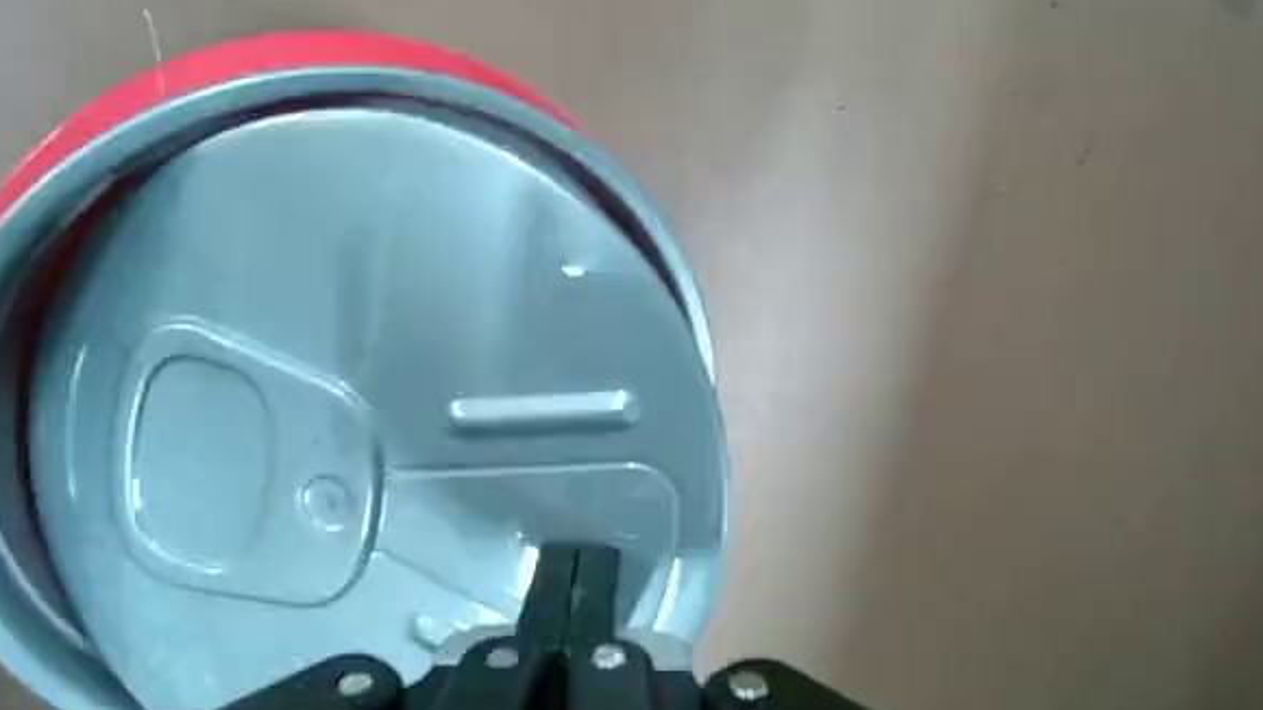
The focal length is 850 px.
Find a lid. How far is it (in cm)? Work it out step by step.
Location: (358, 358)
Endpoints: (30, 452), (694, 340)
Size in pixels = √((694 - 30)² + (452 - 340)²) = 673 px
Physical size ≈ 12.8 cm
Depth = focal length · physical size / size in pixels = 850 · 12.8 / 673 = 16.2 cm
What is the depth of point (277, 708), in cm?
9.8
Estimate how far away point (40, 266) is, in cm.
14.8
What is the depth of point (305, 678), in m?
0.104
